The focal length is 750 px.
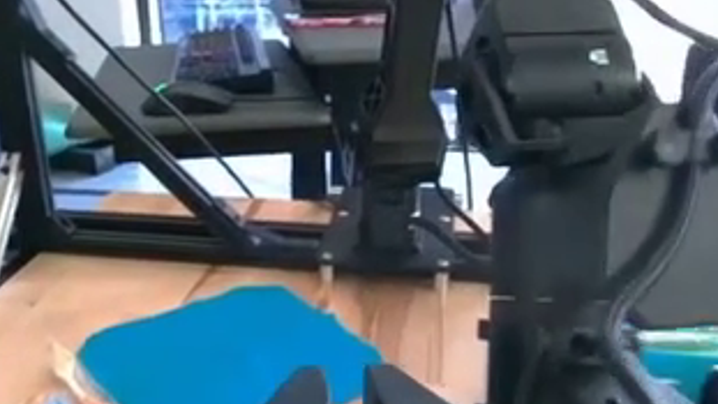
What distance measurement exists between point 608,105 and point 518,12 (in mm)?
57

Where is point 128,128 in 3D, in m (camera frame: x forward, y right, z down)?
(0.693, -0.218, -0.069)

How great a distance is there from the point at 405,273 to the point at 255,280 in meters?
0.141

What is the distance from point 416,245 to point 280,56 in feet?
1.984

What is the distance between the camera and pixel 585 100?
0.330 meters

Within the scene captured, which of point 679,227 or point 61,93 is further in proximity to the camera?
point 61,93

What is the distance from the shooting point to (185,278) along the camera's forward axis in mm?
697

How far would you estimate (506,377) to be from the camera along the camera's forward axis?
32.2 centimetres

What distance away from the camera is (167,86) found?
1.012 m

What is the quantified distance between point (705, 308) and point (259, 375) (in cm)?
35.9

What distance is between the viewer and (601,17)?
355 mm

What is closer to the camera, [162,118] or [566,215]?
[566,215]

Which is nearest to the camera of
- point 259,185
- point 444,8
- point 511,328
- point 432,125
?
point 511,328

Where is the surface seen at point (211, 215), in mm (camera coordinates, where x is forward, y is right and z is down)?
(724, -146, 14)

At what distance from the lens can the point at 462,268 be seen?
0.705 m

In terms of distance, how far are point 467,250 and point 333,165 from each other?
350 millimetres

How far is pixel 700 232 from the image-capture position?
0.872 feet

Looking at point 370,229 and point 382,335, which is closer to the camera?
point 382,335

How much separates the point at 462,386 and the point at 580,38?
0.291 m

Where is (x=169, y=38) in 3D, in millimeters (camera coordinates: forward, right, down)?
(3749, -956, -819)

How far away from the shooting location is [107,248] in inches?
29.08

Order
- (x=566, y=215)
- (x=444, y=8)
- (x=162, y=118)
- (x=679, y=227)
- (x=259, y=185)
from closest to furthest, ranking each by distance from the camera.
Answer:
1. (x=679, y=227)
2. (x=566, y=215)
3. (x=444, y=8)
4. (x=162, y=118)
5. (x=259, y=185)

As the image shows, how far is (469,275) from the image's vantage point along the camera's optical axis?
0.706 metres
